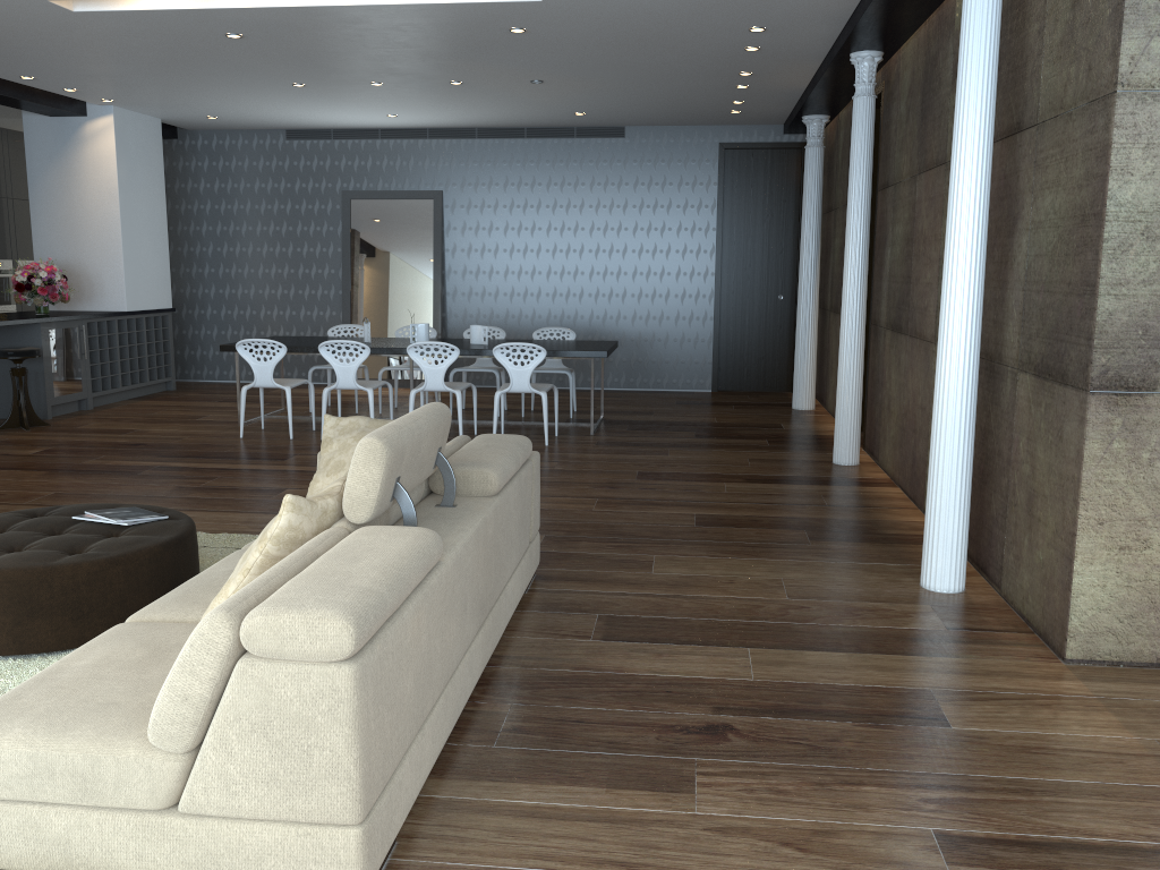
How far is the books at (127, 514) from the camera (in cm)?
423.3
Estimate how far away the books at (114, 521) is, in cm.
421.4
